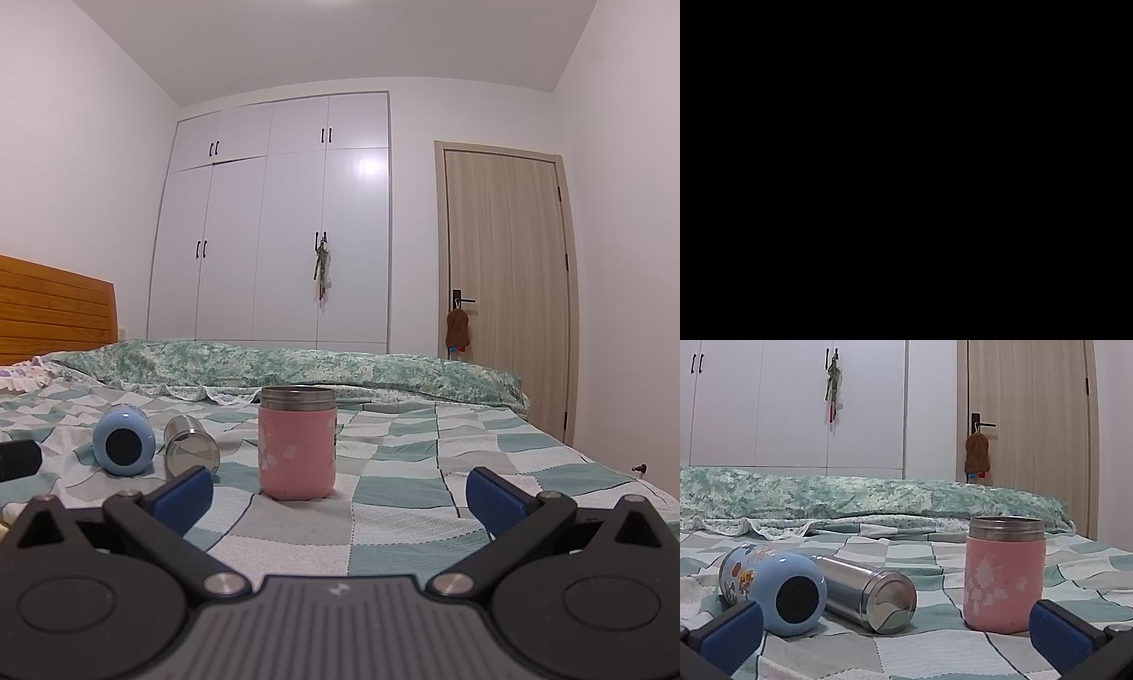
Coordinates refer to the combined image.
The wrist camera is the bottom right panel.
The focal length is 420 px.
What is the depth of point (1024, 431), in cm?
239.5
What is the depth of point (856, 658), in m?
0.317
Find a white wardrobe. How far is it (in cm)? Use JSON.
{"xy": [786, 340], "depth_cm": 231.6}
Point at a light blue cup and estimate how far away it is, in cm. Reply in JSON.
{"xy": [775, 595], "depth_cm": 35.8}
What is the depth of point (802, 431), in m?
2.332
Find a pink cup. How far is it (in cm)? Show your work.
Pixel: (1004, 575)
Opposite edges: (964, 571), (1044, 578)
Size in pixels = √((1044 − 964)² + (578 − 571)²) = 80 px
Real size ≈ 8.0 cm
Depth = focal length × real size / size in pixels = 420 × 8.0 / 80 = 42.0 cm
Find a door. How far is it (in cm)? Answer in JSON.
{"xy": [1029, 384], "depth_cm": 239.1}
